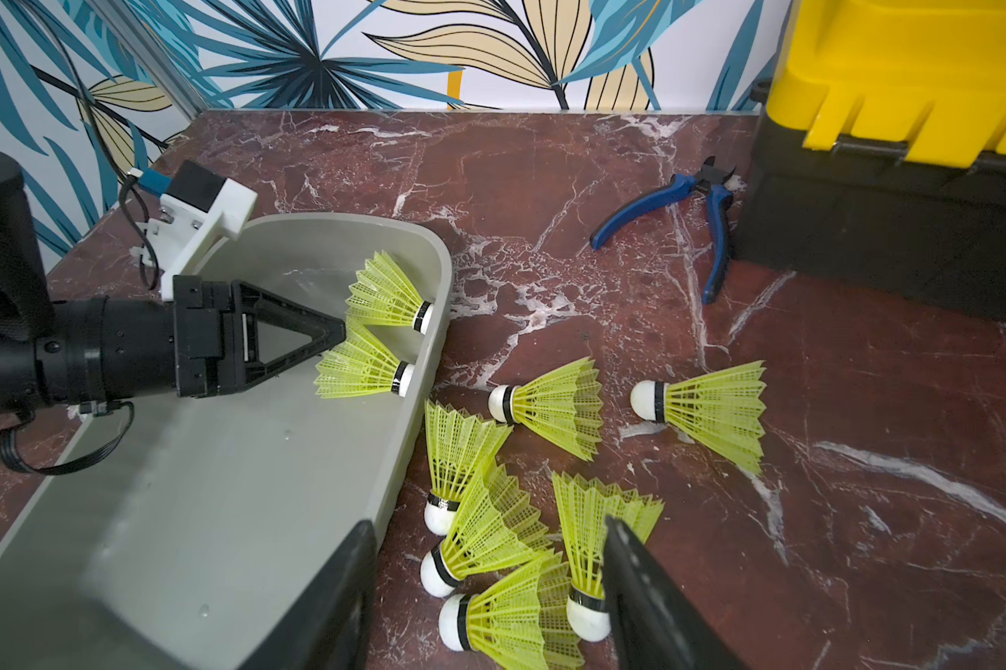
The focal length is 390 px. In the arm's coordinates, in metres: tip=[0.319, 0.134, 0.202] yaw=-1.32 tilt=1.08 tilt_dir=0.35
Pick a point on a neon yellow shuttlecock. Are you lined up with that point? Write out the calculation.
Neon yellow shuttlecock: at (587, 501)
Where the gripper would land, going straight down: (532, 577)
Error right in the image ≈ 0.031 m
Error up in the image ≈ 0.033 m
Image right, in the arm's axes = (cos(yaw), sin(yaw)) = (cos(-1.32), sin(-1.32)) = (0.248, -0.969)
Image up, in the arm's axes = (-sin(yaw), cos(yaw)) = (0.969, 0.248)
Move = error right * image right + error up * image up = 0.031 * (0.248, -0.969) + 0.033 * (0.969, 0.248) = (0.040, -0.022) m
Target = tip + move = (0.319, 0.134) + (0.040, -0.022) = (0.359, 0.112) m
Distance to move = sqrt(0.040^2 + (-0.022)^2) = 0.046 m
Lined up (within 0.02 m)? 0.046 >= 0.02, so no
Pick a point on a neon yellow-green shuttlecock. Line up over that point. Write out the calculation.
Neon yellow-green shuttlecock: at (385, 302)
Where the gripper would land, going straight down: (532, 577)
Error right in the image ≈ -0.114 m
Error up in the image ≈ 0.183 m
Image right, in the arm's axes = (cos(yaw), sin(yaw)) = (cos(-1.32), sin(-1.32)) = (0.248, -0.969)
Image up, in the arm's axes = (-sin(yaw), cos(yaw)) = (0.969, 0.248)
Move = error right * image right + error up * image up = -0.114 * (0.248, -0.969) + 0.183 * (0.969, 0.248) = (0.149, 0.156) m
Target = tip + move = (0.319, 0.134) + (0.149, 0.156) = (0.468, 0.290) m
Distance to move = sqrt(0.149^2 + 0.156^2) = 0.216 m
Lined up already (within 0.02 m)? 0.216 >= 0.02, so no
